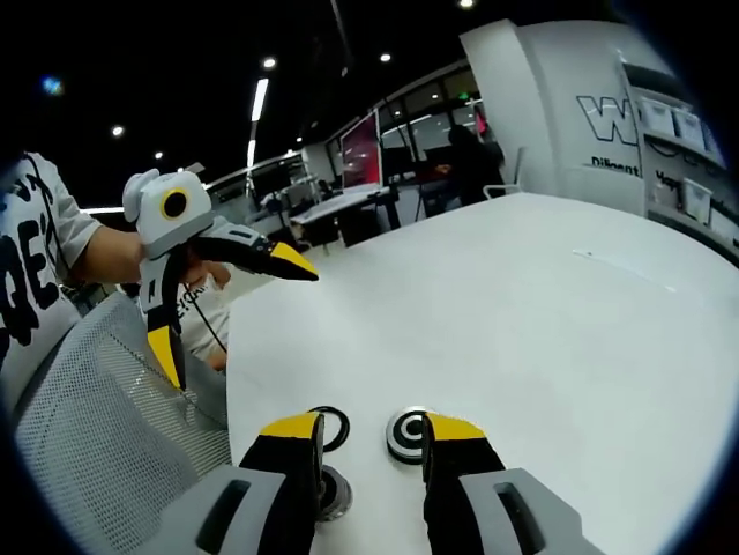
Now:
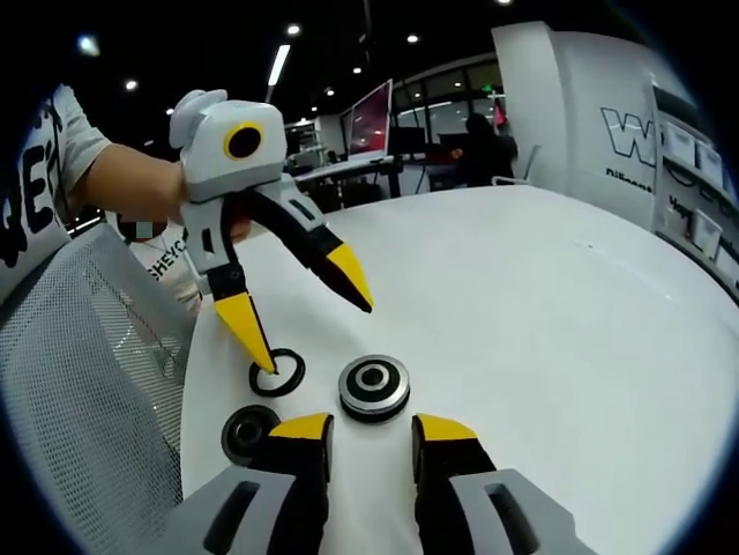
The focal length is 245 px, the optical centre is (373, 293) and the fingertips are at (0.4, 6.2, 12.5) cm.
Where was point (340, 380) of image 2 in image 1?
[387, 429]
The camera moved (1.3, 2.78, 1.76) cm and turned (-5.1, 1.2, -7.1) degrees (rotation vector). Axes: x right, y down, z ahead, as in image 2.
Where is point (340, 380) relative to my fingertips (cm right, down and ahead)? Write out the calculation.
In image 1: (387, 429)
Lens distortion: too large to triangulate
Depth ~ 13.7 cm
Right of the camera ~ -2.0 cm
Down from the camera ~ 5.1 cm
From the fingertips = (right, down, depth) - fingertips = (-2.0, 5.1, 13.7) - (0.4, 6.2, 12.5) = (-2.4, -1.1, 1.2) cm
If I closed now, would that point be between the fingertips? maybe
